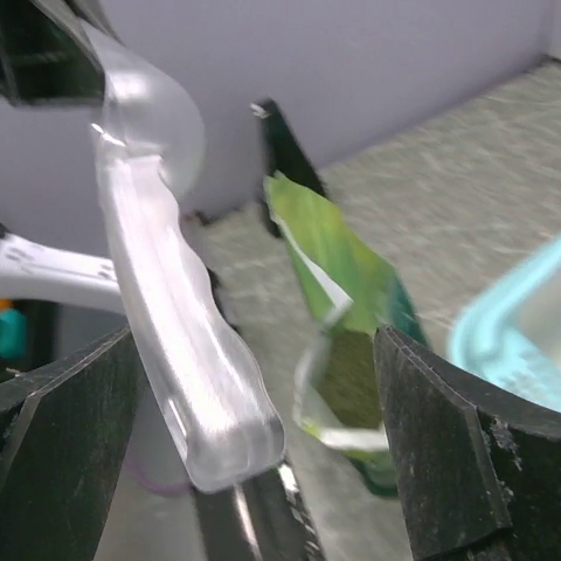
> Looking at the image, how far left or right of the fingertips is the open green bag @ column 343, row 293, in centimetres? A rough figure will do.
5 centimetres to the right
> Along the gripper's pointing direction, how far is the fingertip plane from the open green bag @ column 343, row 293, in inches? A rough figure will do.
approx. 4 inches
